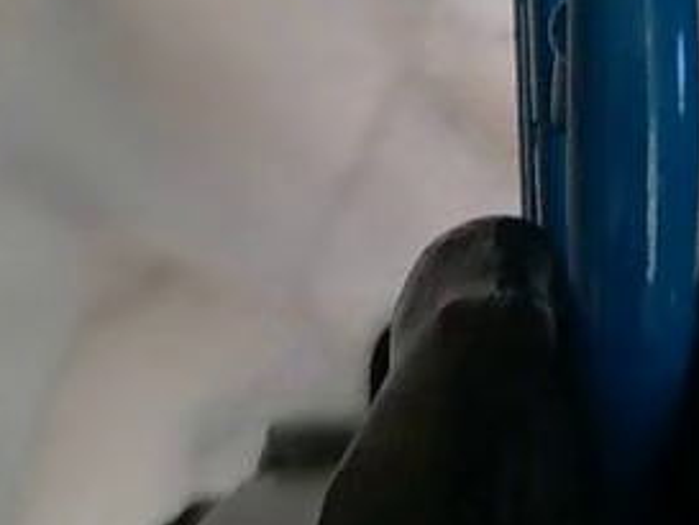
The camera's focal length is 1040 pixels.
Looking at this photo, what's the depth of pixel <26, 364> (metres)? Roughly is fine.
Answer: around 0.65 metres
I'm checking: pixel <308, 137> further than 1 metre from the camera? Reply YES or NO.
Answer: NO
Work out how far pixel <85, 208> is from the camera's viewpoint. [metres] Roughly is fine.
Answer: around 0.65 metres
If I'm looking through this camera, how far away is pixel <165, 462> (metres)? Roughly is fine.
Answer: around 0.65 metres
How far does the camera sit from pixel <469, 144> (metres)? Roughly is fine.
Answer: around 0.63 metres
In this image, is pixel <67, 347> over 0.3 metres away from the camera? Reply YES or NO.
Answer: YES
Please tell me the depth of pixel <247, 352> as seen from the camera. [metres] Roughly is fine.
Answer: around 0.64 metres
